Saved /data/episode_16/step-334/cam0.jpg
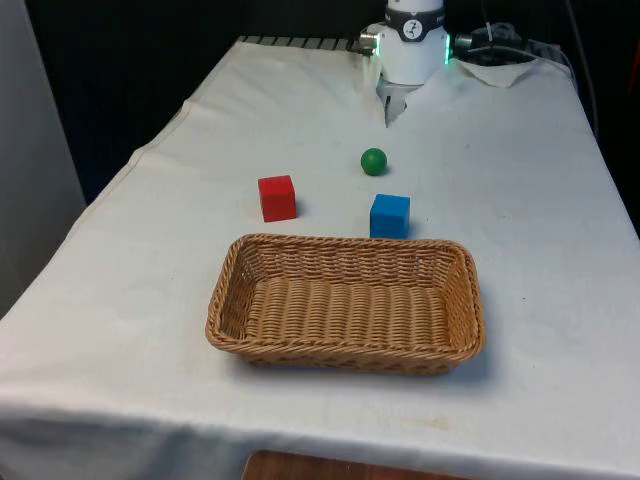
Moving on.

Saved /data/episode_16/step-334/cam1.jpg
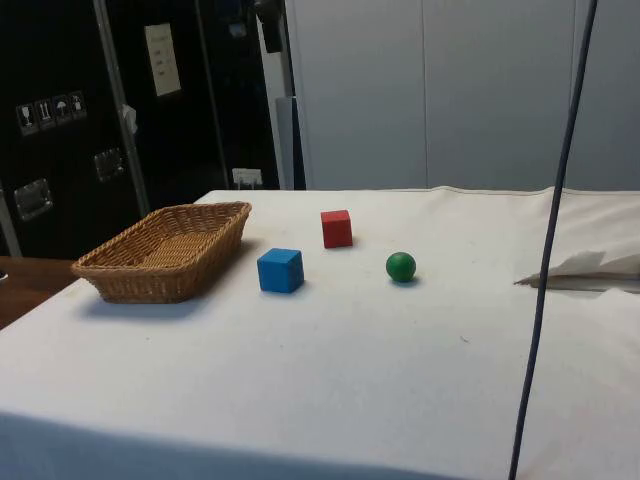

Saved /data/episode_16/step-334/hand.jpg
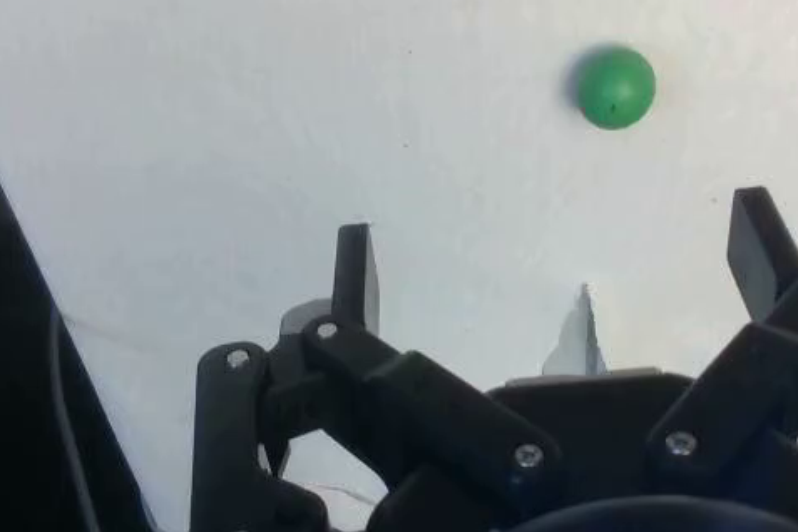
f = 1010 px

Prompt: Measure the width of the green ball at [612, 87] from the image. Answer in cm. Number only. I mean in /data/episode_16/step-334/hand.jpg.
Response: 4.2

